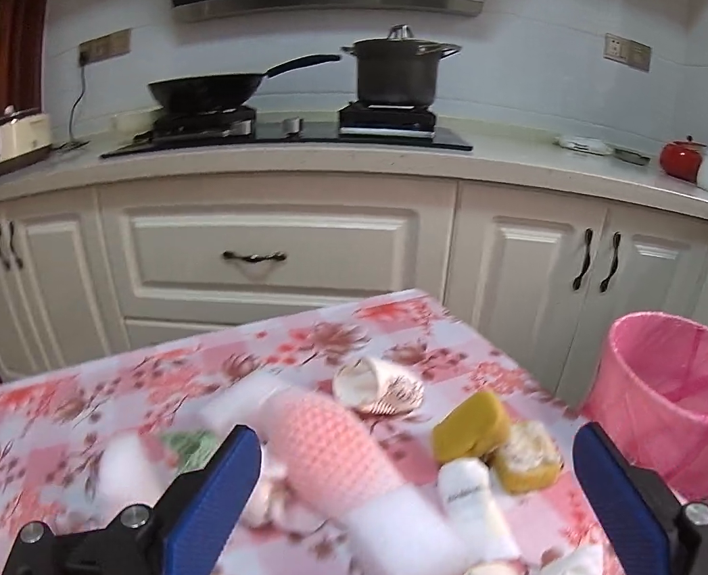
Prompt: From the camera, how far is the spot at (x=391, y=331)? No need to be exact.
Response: 54 cm.

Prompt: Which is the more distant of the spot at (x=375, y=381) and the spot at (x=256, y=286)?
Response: The spot at (x=256, y=286).

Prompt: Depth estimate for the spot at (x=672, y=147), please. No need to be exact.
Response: 88 cm.

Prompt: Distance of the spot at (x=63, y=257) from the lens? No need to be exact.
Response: 84 cm.

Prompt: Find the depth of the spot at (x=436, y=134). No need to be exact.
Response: 88 cm.

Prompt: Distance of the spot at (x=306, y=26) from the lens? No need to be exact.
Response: 107 cm.

